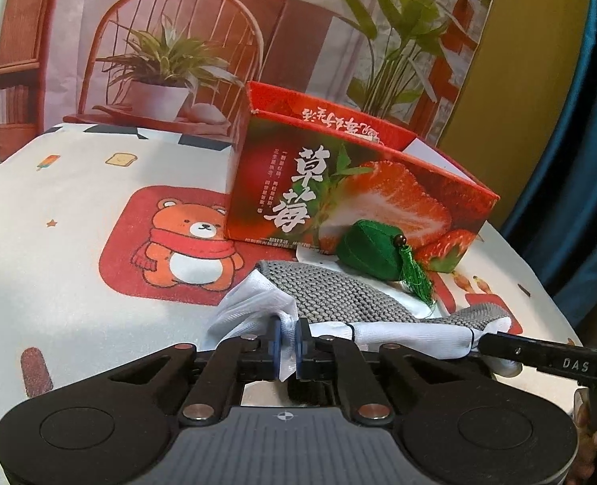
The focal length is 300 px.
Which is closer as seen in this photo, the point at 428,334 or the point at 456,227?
the point at 428,334

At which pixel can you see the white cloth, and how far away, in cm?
(406, 337), 17.2 cm

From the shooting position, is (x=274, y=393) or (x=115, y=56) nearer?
(x=274, y=393)

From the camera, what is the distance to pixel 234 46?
525 millimetres

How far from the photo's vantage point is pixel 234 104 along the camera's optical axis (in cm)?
61.1

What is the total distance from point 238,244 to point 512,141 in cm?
77.6

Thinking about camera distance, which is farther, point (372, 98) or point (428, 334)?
point (372, 98)

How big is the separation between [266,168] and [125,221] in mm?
149

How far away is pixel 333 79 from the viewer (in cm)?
60.5

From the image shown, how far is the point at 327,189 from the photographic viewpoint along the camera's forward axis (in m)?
0.266

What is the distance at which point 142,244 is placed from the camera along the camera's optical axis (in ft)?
0.794

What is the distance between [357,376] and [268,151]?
20.0 centimetres

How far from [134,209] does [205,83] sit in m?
0.430

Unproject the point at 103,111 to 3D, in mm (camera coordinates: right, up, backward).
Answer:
(-455, 315, -542)

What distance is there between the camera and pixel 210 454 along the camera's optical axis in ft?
0.144

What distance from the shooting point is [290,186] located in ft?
0.850

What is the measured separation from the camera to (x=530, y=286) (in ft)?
1.458

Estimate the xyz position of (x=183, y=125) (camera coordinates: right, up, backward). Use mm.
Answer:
(-263, 272, -614)
